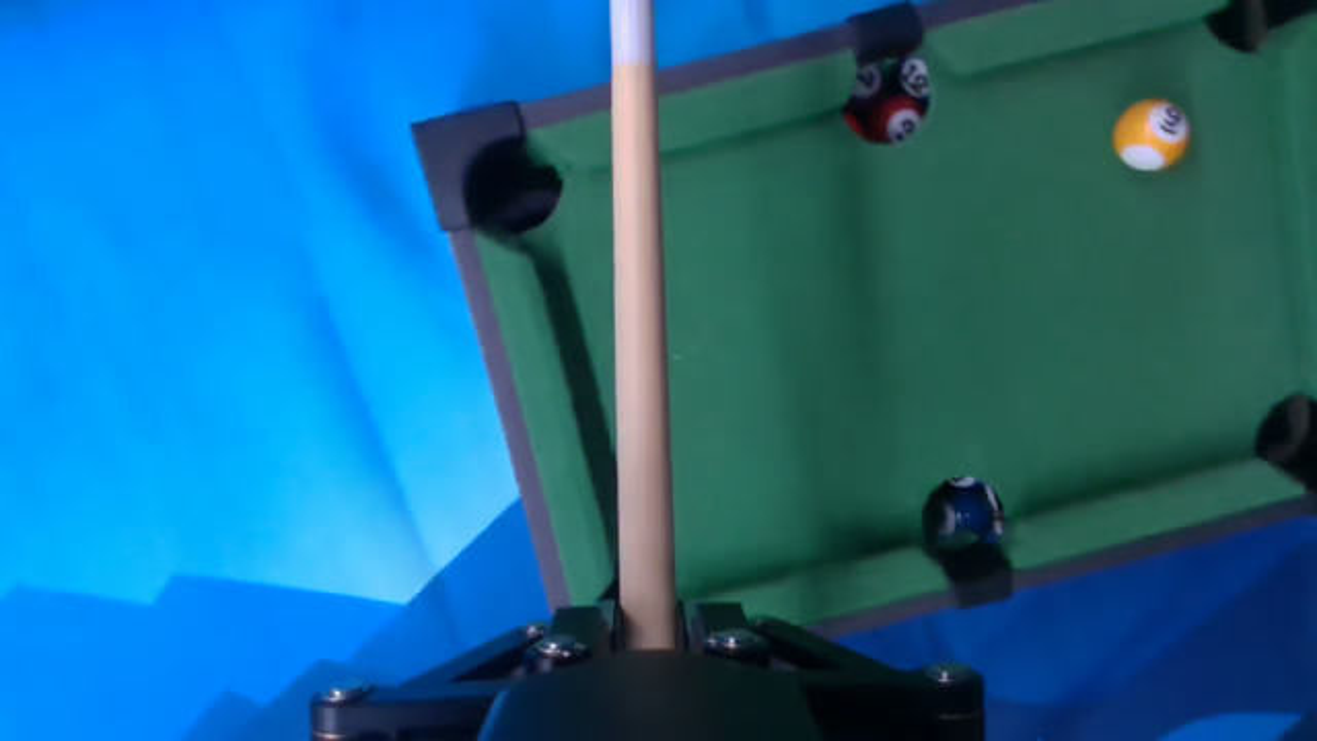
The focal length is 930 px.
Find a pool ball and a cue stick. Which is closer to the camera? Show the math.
Pool ball: pixel (1149, 136), depth: about 34.3 cm
Cue stick: pixel (647, 558), depth: about 16.6 cm
Compare the depths: 16.6 < 34.3
Answer: cue stick
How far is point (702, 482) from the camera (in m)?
0.38
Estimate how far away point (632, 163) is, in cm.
18.1
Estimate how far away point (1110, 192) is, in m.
0.37
